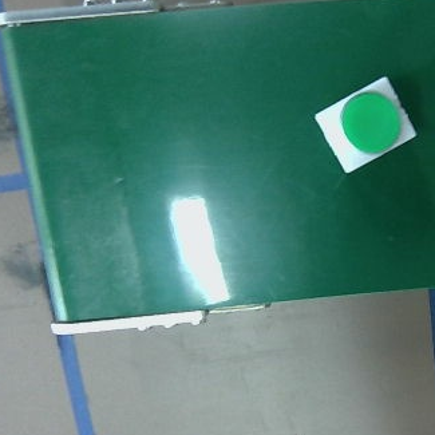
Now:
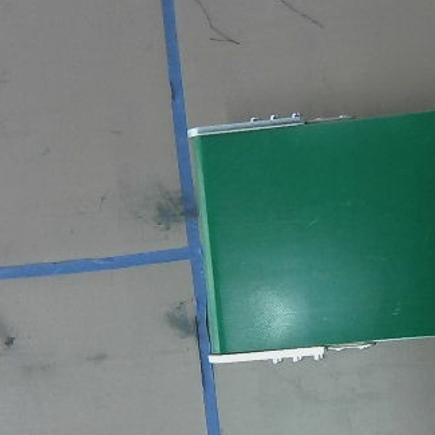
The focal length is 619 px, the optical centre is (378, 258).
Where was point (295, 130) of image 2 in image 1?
[148, 20]
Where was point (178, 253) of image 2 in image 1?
[10, 182]
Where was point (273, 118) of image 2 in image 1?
[116, 1]
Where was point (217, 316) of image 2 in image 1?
[58, 274]
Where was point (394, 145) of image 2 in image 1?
[288, 44]
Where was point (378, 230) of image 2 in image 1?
[270, 161]
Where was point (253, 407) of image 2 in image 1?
[126, 370]
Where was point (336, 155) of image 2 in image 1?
[209, 58]
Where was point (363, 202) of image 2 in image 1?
[249, 123]
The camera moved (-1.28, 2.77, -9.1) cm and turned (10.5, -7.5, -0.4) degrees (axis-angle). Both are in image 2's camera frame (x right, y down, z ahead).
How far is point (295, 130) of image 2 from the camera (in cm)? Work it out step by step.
In image 1: (148, 20)
Lens distortion: small
With the camera's turn undone = (148, 20) rotated by (-10.5, 7.5, 0.4) degrees = (247, 148)
Parallax in x = 247 - 295 = -48 px
Pixels from centre = 247 - 378 = -131 px
Depth = (focal length * move right - pixels from centre * move ahead) / parallax = (619 * (-1.28) - (-131) * (-9.1)) / (-48) = (-792.32 - 1192.1) / (-48) = -1984.42 / (-48) = 41.3 cm
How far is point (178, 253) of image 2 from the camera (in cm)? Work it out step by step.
In image 1: (10, 182)
Lens distortion: small
With the camera's turn undone = (10, 182) rotated by (-10.5, 7.5, 0.4) degrees = (114, 295)
Parallax in x = 114 - 178 = -64 px
Pixels from centre = 114 - 378 = -264 px
Depth = (focal length * move right - pixels from centre * move ahead) / parallax = (619 * (-1.28) - (-264) * (-9.1)) / (-64) = (-792.32 - 2402.4) / (-64) = -3194.72 / (-64) = 49.9 cm
